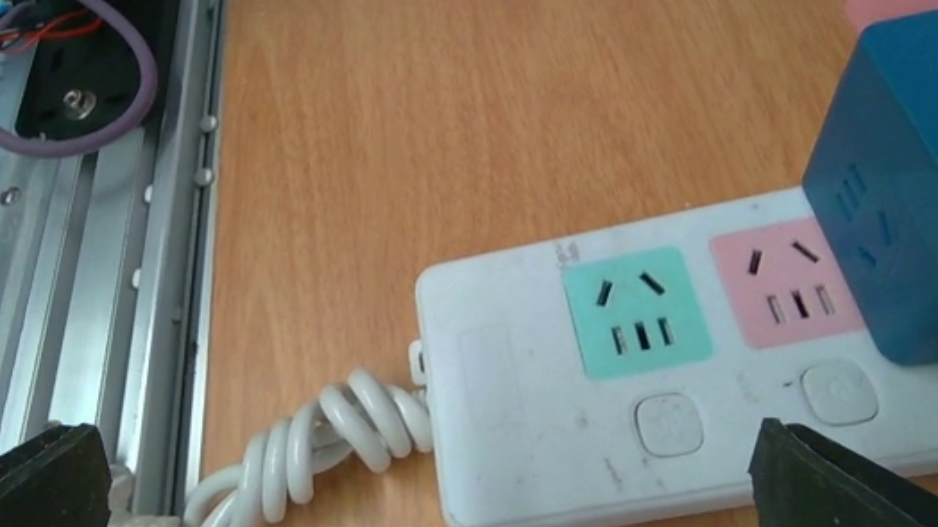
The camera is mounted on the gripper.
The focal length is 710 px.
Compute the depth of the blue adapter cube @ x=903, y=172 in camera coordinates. Somewhere near 14.5 centimeters.
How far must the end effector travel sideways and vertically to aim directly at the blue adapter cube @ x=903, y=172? I'd say 9.9 centimeters right and 1.6 centimeters up.
